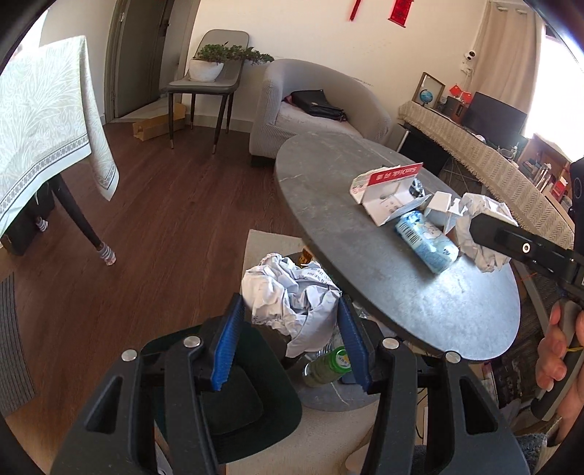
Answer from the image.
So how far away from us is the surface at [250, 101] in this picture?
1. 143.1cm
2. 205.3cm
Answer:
1
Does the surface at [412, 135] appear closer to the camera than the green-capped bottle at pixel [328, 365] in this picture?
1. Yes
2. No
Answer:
2
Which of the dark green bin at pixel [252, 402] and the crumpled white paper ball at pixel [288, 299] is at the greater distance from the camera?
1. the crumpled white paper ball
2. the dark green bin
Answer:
2
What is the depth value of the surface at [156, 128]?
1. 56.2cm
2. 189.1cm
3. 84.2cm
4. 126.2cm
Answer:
4
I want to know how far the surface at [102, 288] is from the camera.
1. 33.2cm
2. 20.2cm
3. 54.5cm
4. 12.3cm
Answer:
3
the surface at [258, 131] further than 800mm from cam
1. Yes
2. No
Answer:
1
